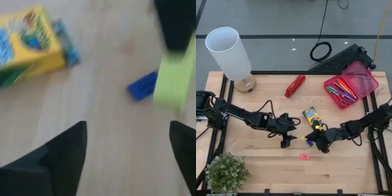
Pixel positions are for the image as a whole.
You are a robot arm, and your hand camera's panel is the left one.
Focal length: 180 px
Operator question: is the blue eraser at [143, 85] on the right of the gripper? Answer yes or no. Yes.
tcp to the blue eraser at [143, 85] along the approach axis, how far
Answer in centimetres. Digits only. 10.2
